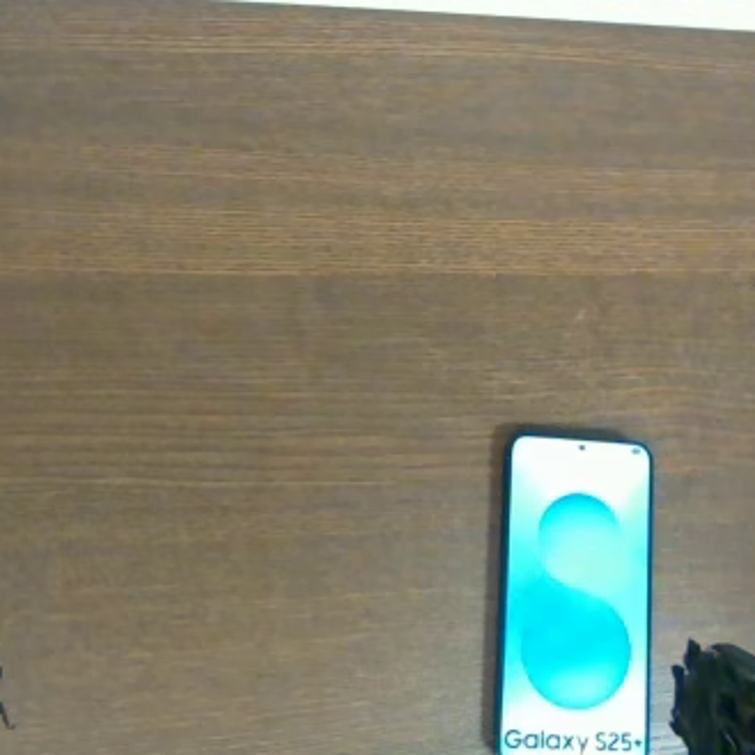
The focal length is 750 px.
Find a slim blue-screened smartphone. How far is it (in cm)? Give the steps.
Position in the image: (581, 478)
Edges: (503, 599), (649, 602)
Apparent size = √((649 - 503)² + (602 - 599)²) = 146 px
True size ≈ 7.4 cm
Depth = focal length · true size / apparent size = 750 · 7.4 / 146 = 38.0 cm
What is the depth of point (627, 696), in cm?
35.8
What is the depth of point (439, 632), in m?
0.360
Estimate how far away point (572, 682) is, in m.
0.356
